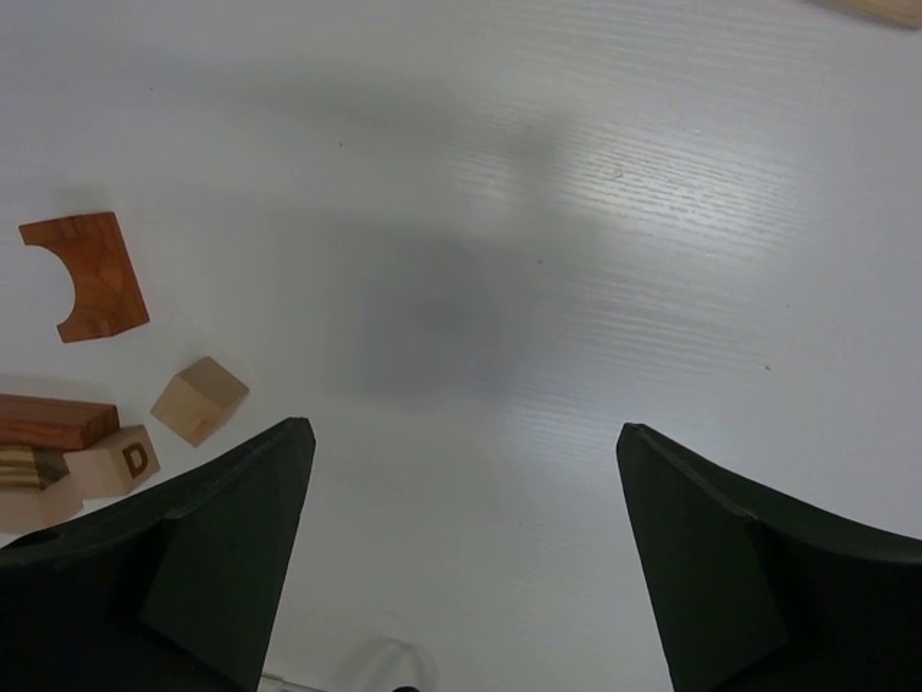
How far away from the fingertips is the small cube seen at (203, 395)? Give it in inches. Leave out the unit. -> 7
